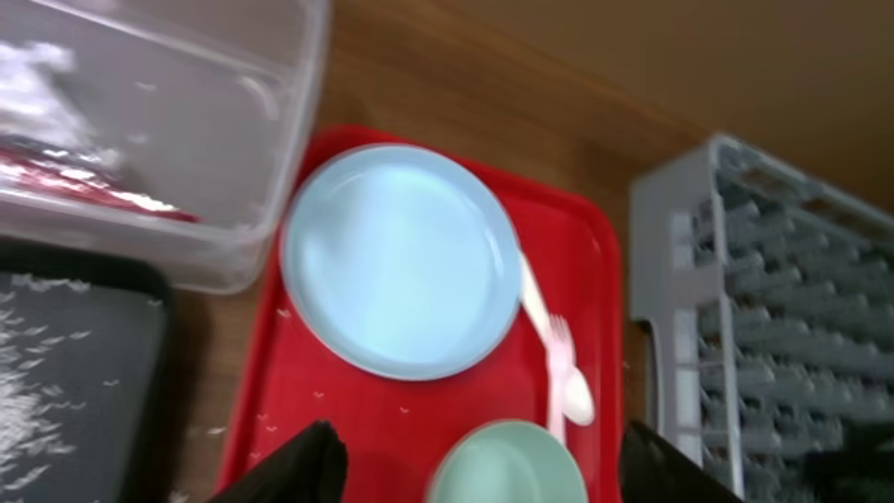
> Operator question: is the black tray @ 85,323 on the right of the gripper? (Y/N)
N
> How much reach is still needed along the approach axis to get level with the black tray @ 85,323 in centimetres? Digits only.
17.5
